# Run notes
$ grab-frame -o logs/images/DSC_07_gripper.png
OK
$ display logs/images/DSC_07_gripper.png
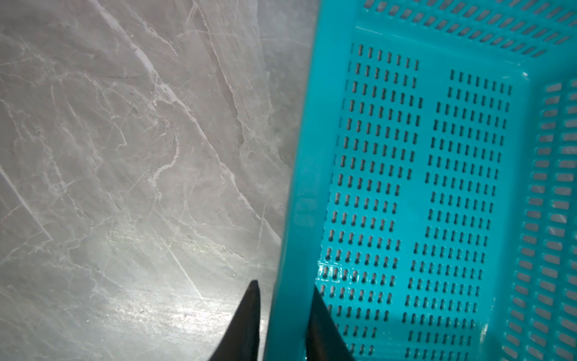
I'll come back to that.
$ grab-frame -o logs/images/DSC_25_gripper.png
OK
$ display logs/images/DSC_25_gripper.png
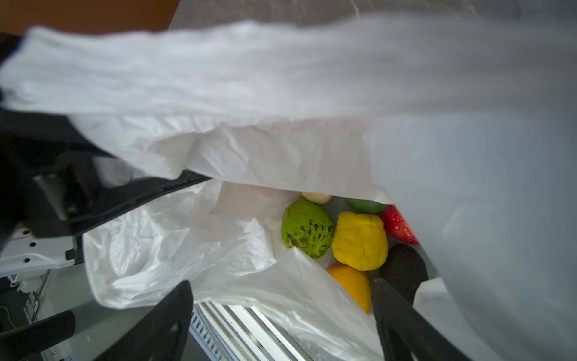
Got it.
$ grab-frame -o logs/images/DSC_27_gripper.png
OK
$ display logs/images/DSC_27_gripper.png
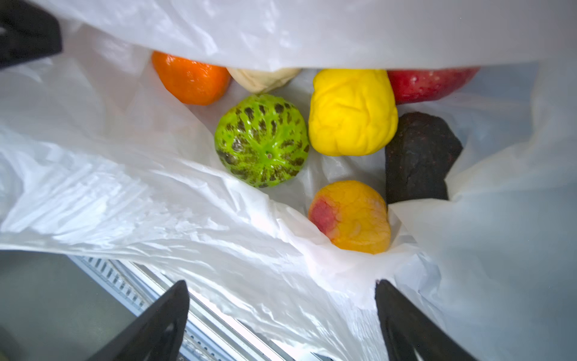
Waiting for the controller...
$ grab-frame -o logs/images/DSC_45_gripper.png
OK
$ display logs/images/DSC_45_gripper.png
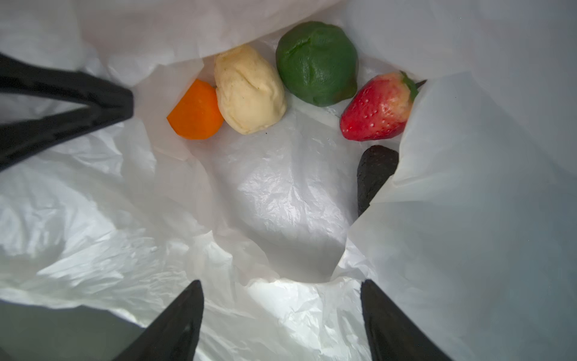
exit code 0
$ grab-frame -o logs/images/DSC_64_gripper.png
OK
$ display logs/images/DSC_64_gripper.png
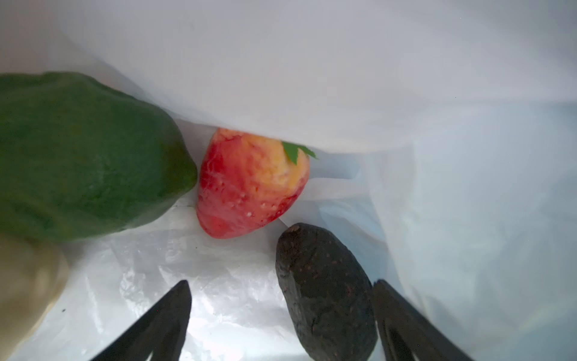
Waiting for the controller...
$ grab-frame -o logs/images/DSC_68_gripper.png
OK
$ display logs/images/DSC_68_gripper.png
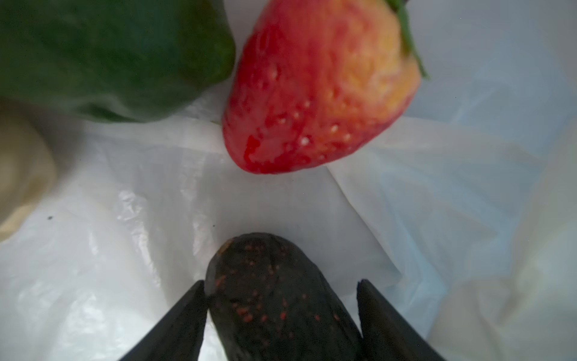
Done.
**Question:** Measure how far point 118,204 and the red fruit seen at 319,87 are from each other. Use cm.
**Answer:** 10.1 centimetres

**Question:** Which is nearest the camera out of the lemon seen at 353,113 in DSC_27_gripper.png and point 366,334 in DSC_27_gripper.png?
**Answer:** the lemon seen at 353,113 in DSC_27_gripper.png

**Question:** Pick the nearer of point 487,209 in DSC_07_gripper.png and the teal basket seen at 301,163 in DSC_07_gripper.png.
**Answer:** the teal basket seen at 301,163 in DSC_07_gripper.png

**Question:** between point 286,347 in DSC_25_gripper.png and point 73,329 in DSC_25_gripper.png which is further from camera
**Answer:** point 73,329 in DSC_25_gripper.png

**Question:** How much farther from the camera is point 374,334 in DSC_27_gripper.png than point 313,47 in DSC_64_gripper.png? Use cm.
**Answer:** 4.9 centimetres

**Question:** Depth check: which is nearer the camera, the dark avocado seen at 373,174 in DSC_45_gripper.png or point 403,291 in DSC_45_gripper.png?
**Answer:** point 403,291 in DSC_45_gripper.png

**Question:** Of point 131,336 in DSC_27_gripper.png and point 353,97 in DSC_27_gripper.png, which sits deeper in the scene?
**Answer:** point 353,97 in DSC_27_gripper.png

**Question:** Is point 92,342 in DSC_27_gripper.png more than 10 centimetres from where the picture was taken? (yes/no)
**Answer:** yes

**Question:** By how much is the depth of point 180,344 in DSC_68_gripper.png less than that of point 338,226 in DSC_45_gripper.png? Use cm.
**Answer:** 17.4 centimetres

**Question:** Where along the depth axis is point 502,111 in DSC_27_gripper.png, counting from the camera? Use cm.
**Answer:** 16.9 centimetres

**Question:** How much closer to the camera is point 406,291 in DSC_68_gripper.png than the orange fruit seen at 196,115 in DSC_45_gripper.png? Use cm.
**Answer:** 6.3 centimetres

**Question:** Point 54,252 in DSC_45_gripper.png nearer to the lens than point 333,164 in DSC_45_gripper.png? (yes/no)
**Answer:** yes

